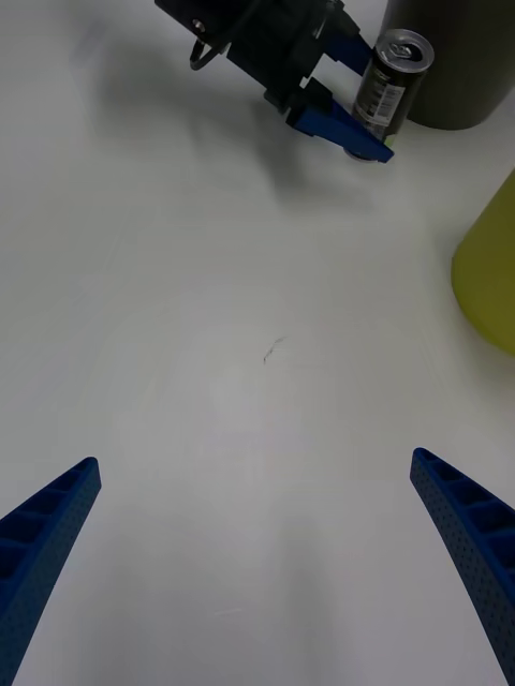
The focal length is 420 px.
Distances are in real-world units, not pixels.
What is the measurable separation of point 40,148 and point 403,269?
13.87 inches

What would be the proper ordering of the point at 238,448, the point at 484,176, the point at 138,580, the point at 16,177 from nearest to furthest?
the point at 138,580 → the point at 238,448 → the point at 16,177 → the point at 484,176

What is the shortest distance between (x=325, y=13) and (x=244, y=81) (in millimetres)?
157

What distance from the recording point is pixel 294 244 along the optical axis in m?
0.38

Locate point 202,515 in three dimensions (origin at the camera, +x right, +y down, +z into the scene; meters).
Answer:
(-0.035, 0.115, 0.286)

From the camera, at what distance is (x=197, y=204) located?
379 mm

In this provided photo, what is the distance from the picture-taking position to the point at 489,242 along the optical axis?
32.6cm

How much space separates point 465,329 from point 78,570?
352 mm

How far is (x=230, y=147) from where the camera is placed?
16.00 inches

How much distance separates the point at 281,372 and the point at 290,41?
238mm

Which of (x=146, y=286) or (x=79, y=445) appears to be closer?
(x=79, y=445)

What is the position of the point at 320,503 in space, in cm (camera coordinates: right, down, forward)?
(4.8, 11.1, 29.9)

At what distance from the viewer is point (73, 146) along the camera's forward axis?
1.275 feet

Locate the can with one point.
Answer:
(393,75)

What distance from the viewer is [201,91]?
1.388 ft

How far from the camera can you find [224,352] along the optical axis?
33.2cm

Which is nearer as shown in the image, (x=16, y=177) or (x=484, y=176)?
(x=16, y=177)

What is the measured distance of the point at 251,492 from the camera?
0.30m
